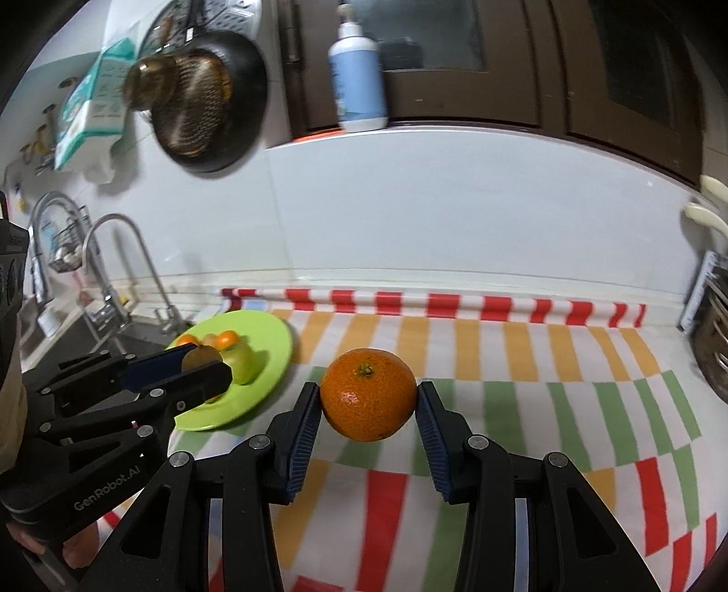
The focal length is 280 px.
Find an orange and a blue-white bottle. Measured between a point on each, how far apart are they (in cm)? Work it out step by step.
Orange: at (367, 387), depth ≈ 10.6 cm
Blue-white bottle: at (350, 81), depth ≈ 25.1 cm
Gap across the image ≈ 30.7 cm
Depth gap = 25.1 - 10.6 = 14.5 cm
Straight-line distance = √(gap across the image² + depth gap²) = √(30.7² + 14.5²) = 34.0 cm
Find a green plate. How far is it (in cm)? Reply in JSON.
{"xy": [269, 336], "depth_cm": 36.9}
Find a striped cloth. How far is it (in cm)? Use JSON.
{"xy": [590, 393], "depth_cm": 24.2}
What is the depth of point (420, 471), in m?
0.215
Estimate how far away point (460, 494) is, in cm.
5.9
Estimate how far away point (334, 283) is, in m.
0.414
